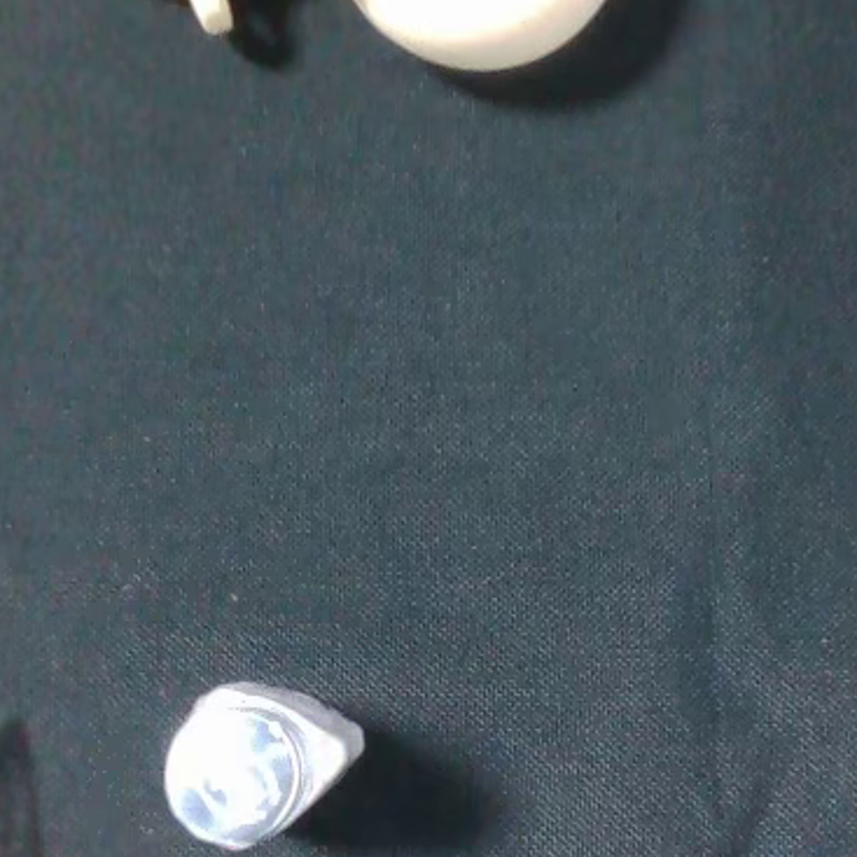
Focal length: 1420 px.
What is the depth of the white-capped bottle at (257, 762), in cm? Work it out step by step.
True span ≈ 3.7 cm
Edges: (197, 702), (306, 811)
Span in pixels = √((306 - 197)² + (811 - 702)²) = 154 px
Distance = focal length × true span / span in pixels = 1420 × 3.7 / 154 = 34.1 cm
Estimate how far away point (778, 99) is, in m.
0.447
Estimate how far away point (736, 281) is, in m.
0.439
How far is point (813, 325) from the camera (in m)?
0.438
